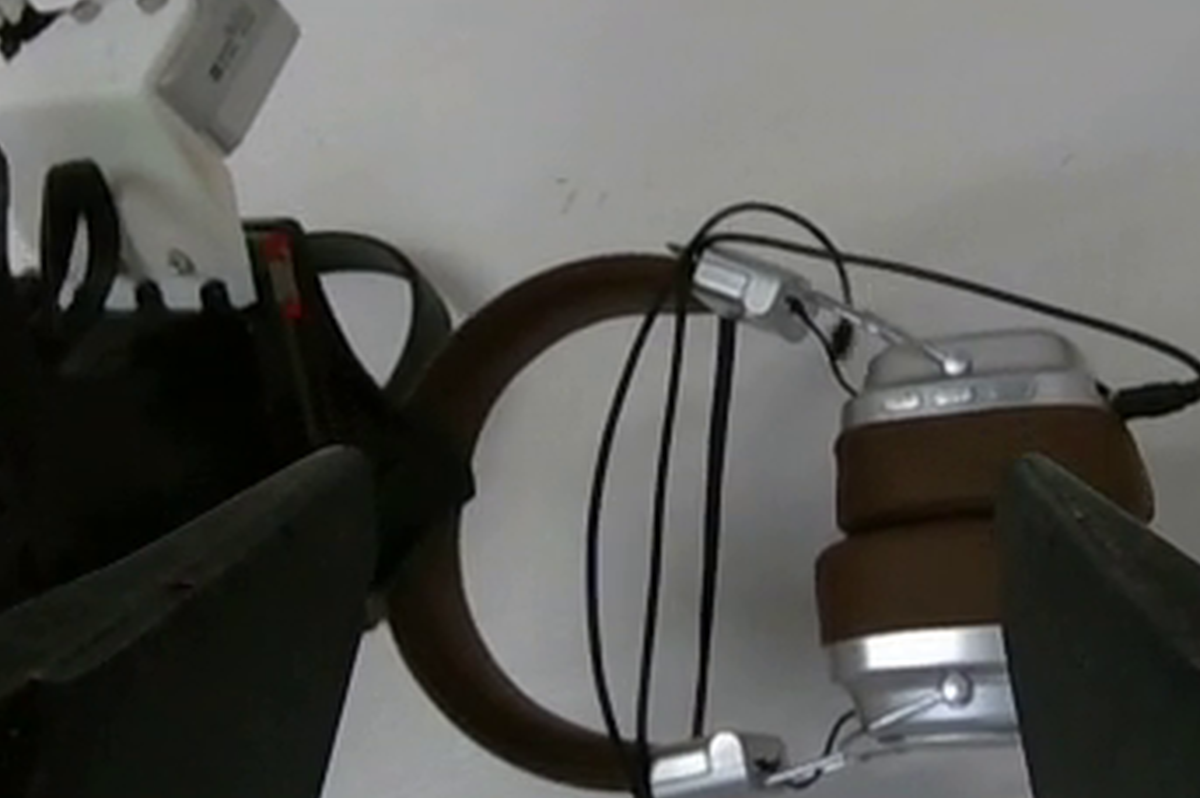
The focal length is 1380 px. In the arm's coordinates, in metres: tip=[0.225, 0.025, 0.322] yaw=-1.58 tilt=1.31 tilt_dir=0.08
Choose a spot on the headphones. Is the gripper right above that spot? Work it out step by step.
Headphones: at (946, 407)
Going straight down, the gripper lands at: (960, 700)
Offset right in the image ≈ 0.002 m
Offset up in the image ≈ 0.064 m
Image right, in the arm's axes = (cos(yaw), sin(yaw)) = (cos(-1.58), sin(-1.58)) = (-0.009, -1.000)
Image up, in the arm's axes = (-sin(yaw), cos(yaw)) = (1.000, -0.009)
Move = offset right × image right + offset up × image up = 0.002 × (-0.009, -1.000) + 0.064 × (1.000, -0.009) = (0.064, -0.003) m
Target = tip + move = (0.225, 0.025) + (0.064, -0.003) = (0.289, 0.022) m
Length of the move = √(0.064² + (-0.003)²) = 0.064 m
Lined up (within 0.02 m)? 0.064 ≥ 0.02, so no
